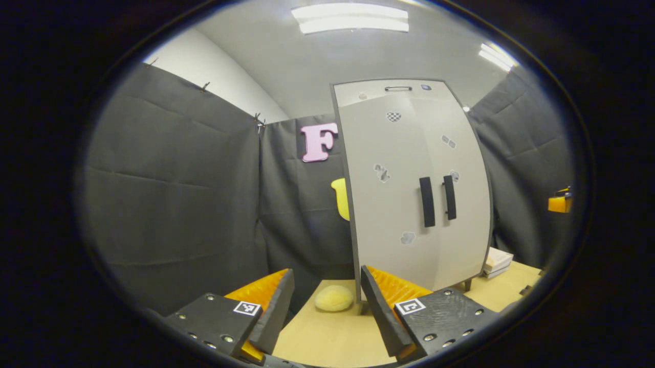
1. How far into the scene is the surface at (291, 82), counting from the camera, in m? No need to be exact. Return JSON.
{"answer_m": 2.12}
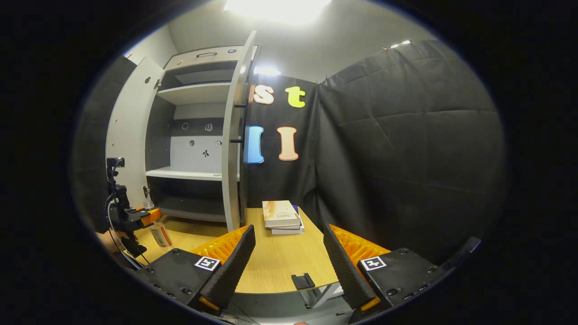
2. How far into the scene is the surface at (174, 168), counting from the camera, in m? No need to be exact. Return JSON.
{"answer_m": 0.66}
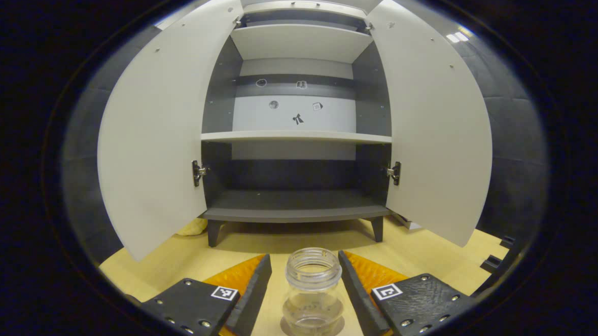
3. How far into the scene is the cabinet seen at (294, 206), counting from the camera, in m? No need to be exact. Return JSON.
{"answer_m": 0.43}
